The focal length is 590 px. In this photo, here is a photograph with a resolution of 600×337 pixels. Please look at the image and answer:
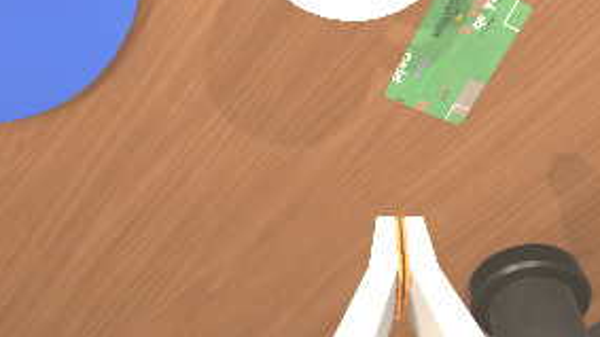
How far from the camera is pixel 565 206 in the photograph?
400 mm

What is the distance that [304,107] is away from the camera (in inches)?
14.69

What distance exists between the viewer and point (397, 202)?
410 millimetres

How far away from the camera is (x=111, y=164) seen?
0.412 m

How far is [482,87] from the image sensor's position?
13.91 inches

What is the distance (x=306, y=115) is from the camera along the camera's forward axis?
0.377 m

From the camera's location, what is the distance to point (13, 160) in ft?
1.367

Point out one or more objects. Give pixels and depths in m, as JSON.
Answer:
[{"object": "card", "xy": [456, 47], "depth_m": 0.340}]

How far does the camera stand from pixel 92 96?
1.255ft
